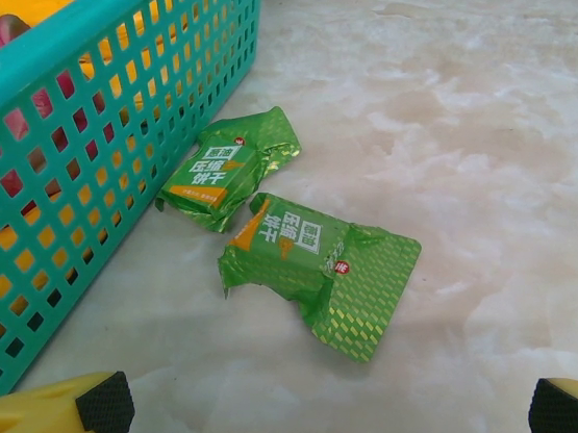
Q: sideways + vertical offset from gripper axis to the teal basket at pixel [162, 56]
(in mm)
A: left 71 mm / up 69 mm
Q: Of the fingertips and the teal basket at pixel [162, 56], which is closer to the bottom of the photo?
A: the fingertips
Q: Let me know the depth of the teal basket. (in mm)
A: 171 mm
